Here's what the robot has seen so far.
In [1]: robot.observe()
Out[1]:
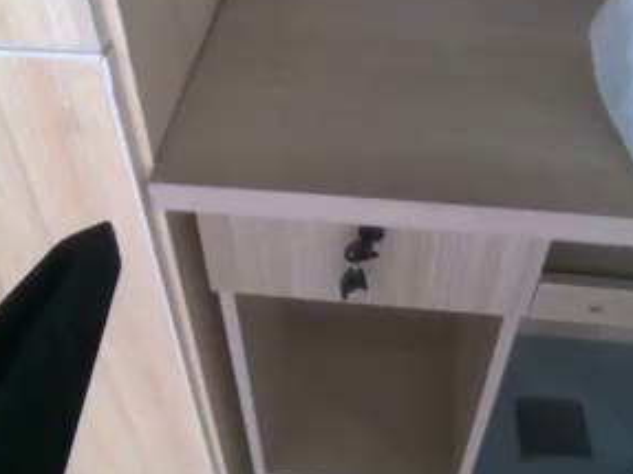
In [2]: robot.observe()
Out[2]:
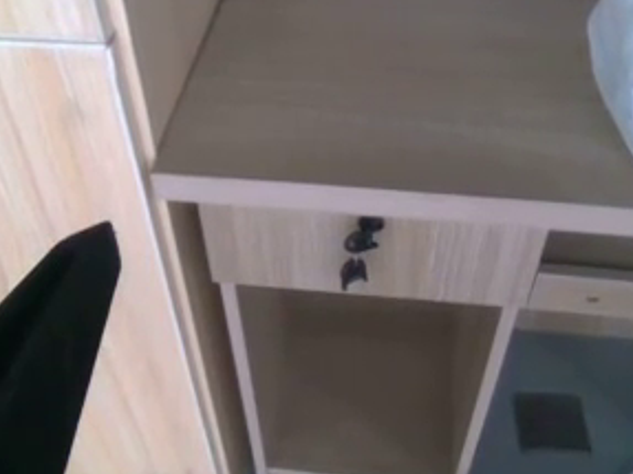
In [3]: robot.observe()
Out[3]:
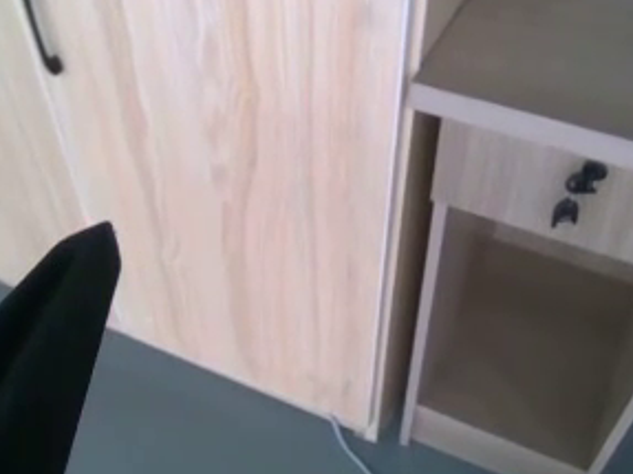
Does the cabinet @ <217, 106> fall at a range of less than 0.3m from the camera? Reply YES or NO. NO
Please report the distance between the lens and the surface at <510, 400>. 0.956m
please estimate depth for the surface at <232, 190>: 0.752m
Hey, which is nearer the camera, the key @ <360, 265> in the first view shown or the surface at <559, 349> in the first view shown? The key @ <360, 265> in the first view shown
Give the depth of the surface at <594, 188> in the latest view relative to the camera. 0.588m
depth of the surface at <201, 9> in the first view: 0.616m
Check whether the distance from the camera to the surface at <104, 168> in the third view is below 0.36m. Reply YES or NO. NO
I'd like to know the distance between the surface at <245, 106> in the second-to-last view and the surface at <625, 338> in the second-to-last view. 0.814m
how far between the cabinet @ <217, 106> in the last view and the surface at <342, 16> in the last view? 0.168m
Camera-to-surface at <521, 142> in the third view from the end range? 0.544m
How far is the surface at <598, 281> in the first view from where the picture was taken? 0.567m
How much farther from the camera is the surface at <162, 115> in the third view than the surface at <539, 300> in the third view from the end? 0.142m
